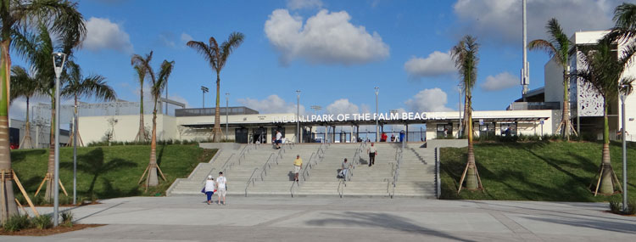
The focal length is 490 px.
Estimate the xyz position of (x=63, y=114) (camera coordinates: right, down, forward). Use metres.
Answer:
(-28.75, -0.77, 55.41)

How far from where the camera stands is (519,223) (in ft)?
42.9

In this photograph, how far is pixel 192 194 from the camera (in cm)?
2567

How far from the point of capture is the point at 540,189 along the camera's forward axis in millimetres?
22703

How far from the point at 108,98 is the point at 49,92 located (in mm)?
6904

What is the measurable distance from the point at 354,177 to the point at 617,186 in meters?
12.4

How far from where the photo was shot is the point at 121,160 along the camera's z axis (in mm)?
30750

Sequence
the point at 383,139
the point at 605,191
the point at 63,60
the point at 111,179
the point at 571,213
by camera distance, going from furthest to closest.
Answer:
the point at 383,139 > the point at 111,179 > the point at 605,191 > the point at 571,213 > the point at 63,60

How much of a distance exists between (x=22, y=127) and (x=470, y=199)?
178ft

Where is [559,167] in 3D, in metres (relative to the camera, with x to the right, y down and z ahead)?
(12.38, 2.39, 25.20)

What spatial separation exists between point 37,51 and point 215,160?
16.7 metres

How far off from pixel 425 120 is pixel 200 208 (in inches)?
1238

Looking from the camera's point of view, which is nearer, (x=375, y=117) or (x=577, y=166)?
(x=577, y=166)

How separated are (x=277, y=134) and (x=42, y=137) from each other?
33.0 metres

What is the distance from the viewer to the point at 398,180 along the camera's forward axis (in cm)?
2562

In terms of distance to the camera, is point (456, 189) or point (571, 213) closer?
point (571, 213)

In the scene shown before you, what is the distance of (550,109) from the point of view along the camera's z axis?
4419 cm

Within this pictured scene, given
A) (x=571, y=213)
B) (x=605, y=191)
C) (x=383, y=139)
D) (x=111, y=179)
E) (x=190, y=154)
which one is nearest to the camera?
(x=571, y=213)

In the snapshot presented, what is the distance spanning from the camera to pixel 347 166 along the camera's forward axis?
26078mm

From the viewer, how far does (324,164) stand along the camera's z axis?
29953 millimetres

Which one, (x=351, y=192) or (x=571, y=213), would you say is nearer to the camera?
(x=571, y=213)

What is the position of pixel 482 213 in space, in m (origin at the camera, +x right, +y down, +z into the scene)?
(5.28, 2.96, 15.73)

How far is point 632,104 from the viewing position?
39469 mm
